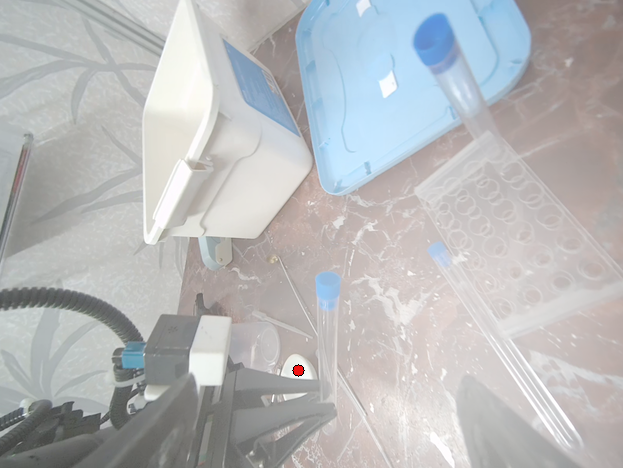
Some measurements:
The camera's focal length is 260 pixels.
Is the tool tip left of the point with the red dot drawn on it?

nope

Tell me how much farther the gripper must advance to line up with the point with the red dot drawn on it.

roughly 6.8 inches

